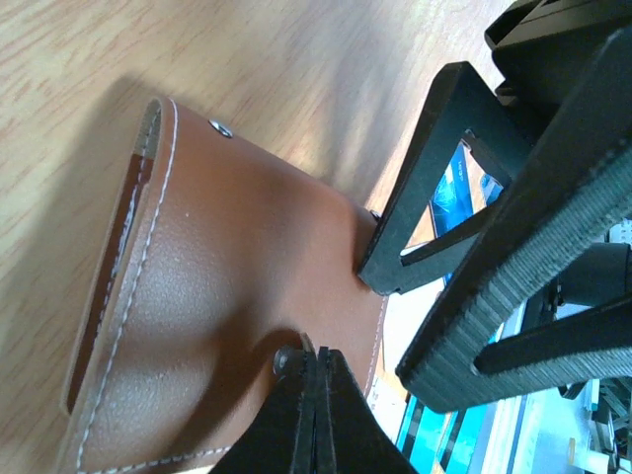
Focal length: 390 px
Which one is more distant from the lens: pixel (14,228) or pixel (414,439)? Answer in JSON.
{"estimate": "pixel (414,439)"}
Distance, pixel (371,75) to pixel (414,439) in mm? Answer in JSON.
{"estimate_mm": 178}
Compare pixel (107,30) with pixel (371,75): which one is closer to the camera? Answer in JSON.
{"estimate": "pixel (107,30)"}
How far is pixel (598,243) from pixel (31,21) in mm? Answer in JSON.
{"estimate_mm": 443}
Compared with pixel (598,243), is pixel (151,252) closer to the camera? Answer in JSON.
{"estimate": true}
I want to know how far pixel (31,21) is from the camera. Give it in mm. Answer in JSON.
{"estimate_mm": 74}
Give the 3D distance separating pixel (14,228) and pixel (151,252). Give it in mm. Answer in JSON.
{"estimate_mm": 28}
